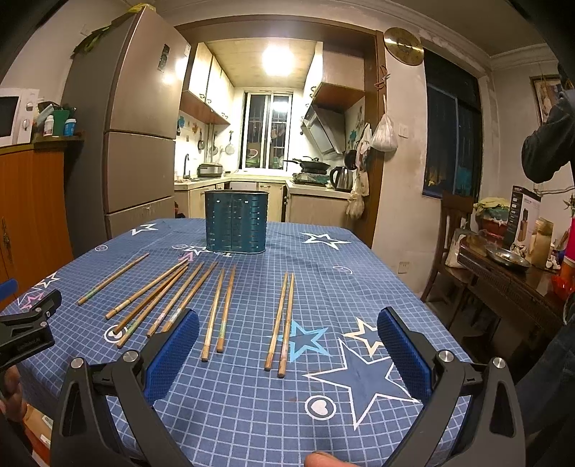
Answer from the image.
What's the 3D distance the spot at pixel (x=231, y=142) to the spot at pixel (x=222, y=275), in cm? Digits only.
337.4

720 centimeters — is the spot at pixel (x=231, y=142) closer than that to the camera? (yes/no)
Yes.

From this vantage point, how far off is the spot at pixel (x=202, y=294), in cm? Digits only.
32.9

